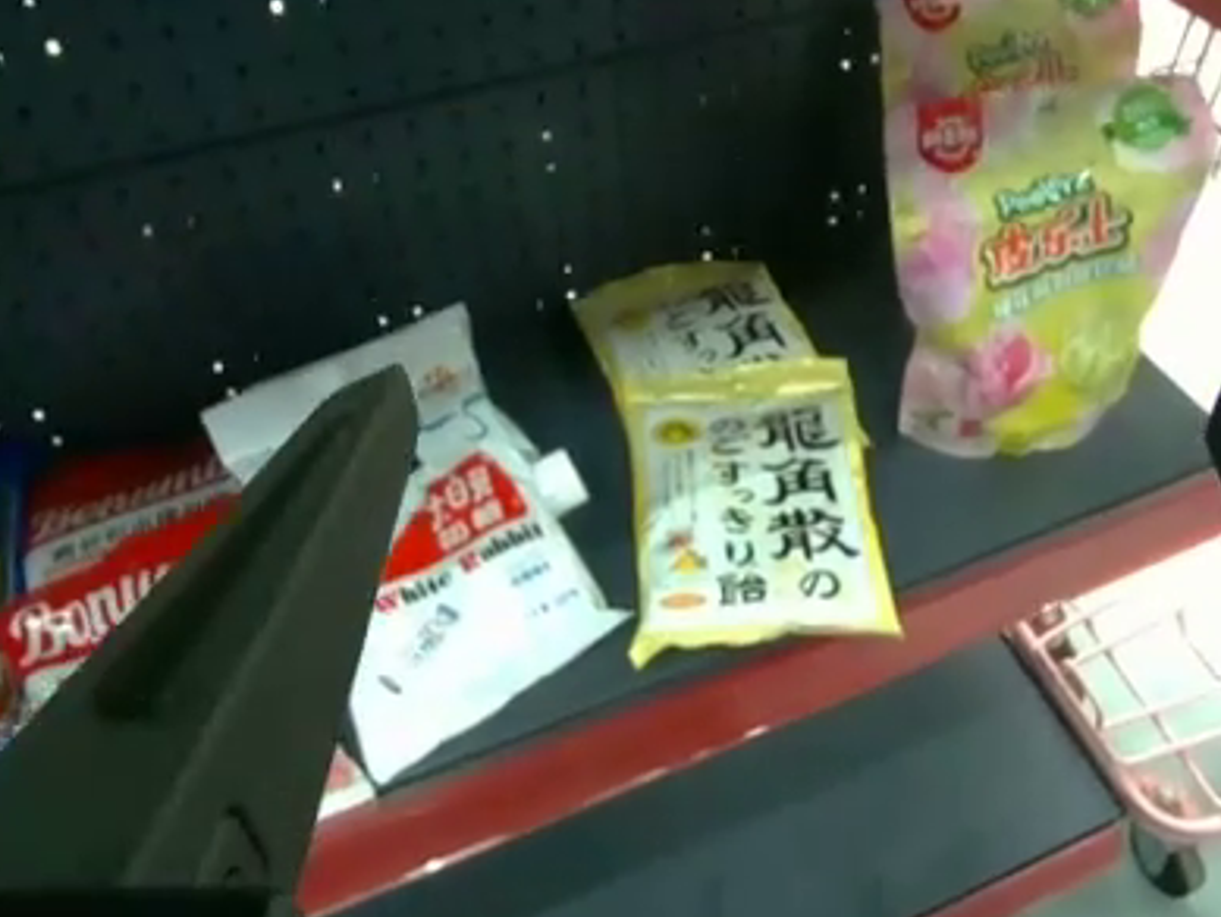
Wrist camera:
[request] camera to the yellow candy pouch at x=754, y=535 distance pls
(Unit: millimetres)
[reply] Depth: 530 mm.
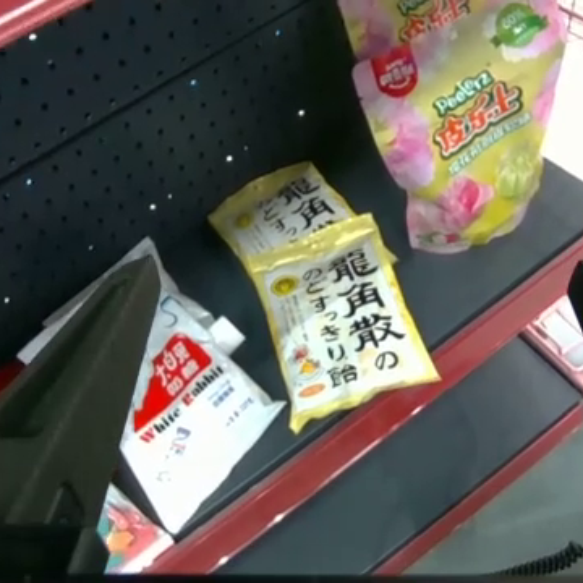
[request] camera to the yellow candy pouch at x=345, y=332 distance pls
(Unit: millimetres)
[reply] Depth: 471 mm.
